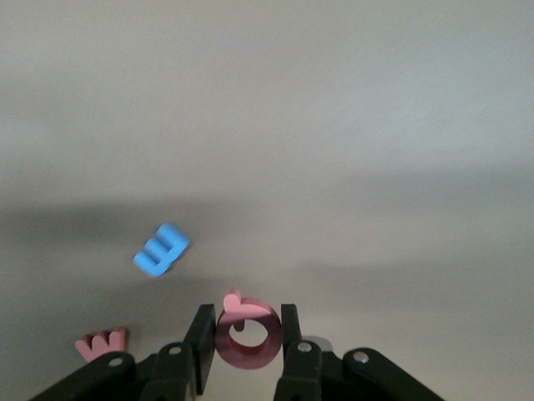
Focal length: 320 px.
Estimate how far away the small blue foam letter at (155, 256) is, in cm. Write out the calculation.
True size ≈ 3.9 cm
Opposite edges: (144, 271), (178, 231)
Apparent size = √((178 − 144)² + (271 − 231)²) = 52 px
Depth = focal length × true size ÷ apparent size = 320 × 3.9 ÷ 52 = 24.0 cm
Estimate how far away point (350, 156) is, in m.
0.234
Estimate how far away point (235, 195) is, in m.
0.238
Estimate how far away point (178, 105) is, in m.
0.231
